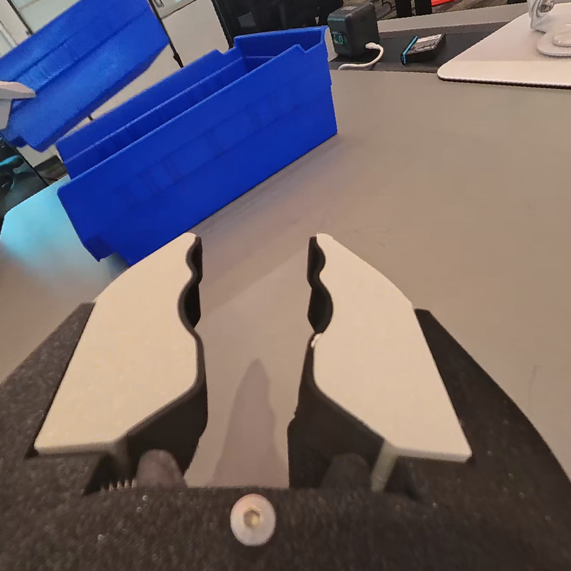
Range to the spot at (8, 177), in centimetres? The distance between the lens and the spot at (8, 177) is 234.6 centimetres.
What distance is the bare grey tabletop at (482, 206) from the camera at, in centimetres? From the viewpoint of this photo, the bare grey tabletop at (482, 206) is 25.3 centimetres away.
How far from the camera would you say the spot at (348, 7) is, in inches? In camera coordinates, the spot at (348, 7) has a depth of 21.3 inches.
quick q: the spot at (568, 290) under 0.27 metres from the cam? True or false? true
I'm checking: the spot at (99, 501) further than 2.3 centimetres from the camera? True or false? true
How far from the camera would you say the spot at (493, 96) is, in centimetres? The spot at (493, 96) appears at a camera distance of 34.1 centimetres.
